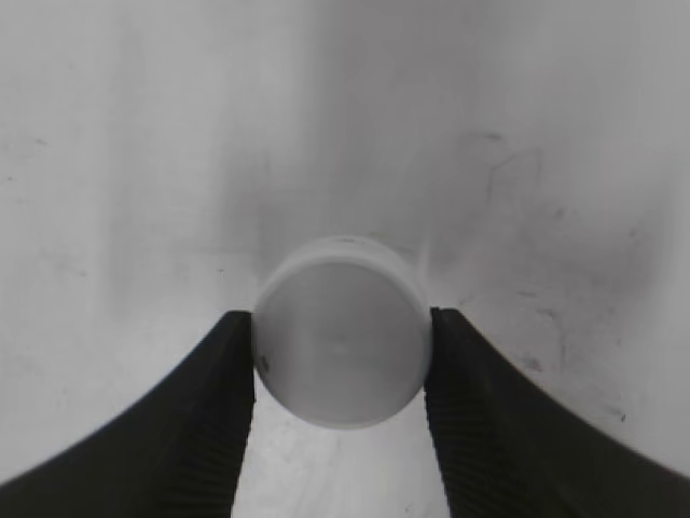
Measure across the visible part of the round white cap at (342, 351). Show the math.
Actual size ≈ 4.3 cm
Edge pixels: (338, 236), (345, 428)
Apparent size = √((345 − 338)² + (428 − 236)²) = 192 px
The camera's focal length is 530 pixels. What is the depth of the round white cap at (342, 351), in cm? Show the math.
Depth = focal length × actual size / apparent size = 530 × 4.3 / 192 = 11.9 cm
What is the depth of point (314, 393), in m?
0.12
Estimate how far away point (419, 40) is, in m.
0.12
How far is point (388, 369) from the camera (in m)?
0.11
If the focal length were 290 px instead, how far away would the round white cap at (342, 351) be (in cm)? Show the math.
Depth = focal length × actual size / apparent size = 290 × 4.3 / 192 = 6.5 cm
